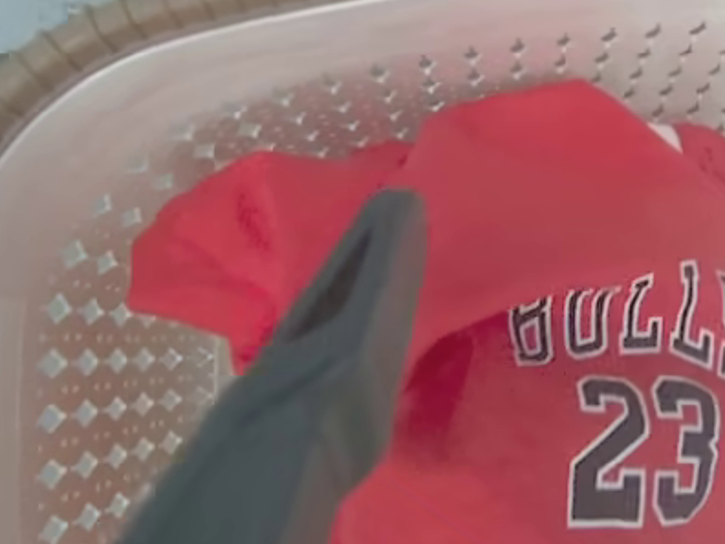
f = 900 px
Say the depth of the jersey seen at [627, 385]. Use meters. Just the number.
=> 0.20
From the camera's point of view, is the point at [579, 486] or the point at [614, 72] farther away?
=> point at [614, 72]
How far back from the lens is the point at [550, 200] (meters)? Just the number.
=> 0.21
The point at [581, 44] is it farther from camera than the point at [564, 323]?
=> yes
Can you estimate how far the point at [315, 30] is from the jersey seen at [627, 385] (meters)? Just the number.
=> 0.11
